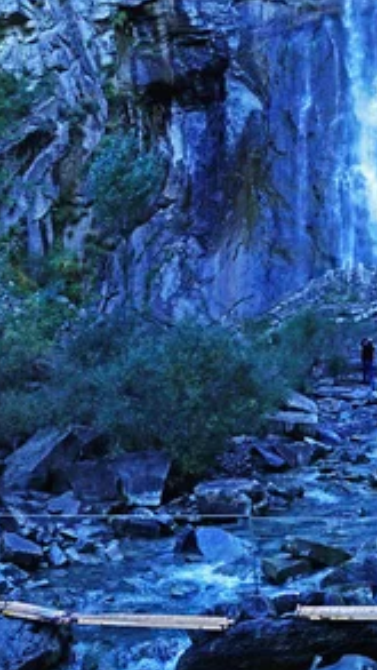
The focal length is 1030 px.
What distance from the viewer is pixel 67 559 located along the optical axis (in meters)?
9.21

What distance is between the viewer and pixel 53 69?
24.6 meters

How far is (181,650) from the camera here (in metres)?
7.06

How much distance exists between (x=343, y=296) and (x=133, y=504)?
12528 mm

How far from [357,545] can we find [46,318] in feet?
22.4

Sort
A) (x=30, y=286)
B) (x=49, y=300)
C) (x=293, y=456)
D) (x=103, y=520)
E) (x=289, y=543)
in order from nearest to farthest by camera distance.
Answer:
(x=289, y=543) → (x=103, y=520) → (x=293, y=456) → (x=49, y=300) → (x=30, y=286)

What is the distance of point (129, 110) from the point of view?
2667 centimetres

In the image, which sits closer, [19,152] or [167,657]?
[167,657]

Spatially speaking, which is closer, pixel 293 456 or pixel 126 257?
pixel 293 456

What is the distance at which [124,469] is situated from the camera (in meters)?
11.4

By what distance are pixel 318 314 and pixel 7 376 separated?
9.80 meters

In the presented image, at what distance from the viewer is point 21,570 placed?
8923 mm

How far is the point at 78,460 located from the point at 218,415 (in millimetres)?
1668

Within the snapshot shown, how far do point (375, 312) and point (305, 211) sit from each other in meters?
5.84

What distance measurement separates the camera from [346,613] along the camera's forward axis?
22.0 feet

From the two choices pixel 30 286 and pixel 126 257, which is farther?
pixel 126 257

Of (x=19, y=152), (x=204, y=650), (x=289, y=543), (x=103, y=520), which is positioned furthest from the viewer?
(x=19, y=152)

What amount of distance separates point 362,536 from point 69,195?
16777mm

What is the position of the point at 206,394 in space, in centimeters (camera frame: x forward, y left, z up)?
(1199, -21, -68)

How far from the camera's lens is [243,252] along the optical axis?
26.7 metres

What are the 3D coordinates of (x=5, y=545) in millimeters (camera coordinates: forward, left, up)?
(9114, 1599, -1825)

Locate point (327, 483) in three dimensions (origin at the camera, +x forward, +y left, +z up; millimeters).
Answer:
(11809, -1562, -1655)

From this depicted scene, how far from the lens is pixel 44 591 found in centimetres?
840
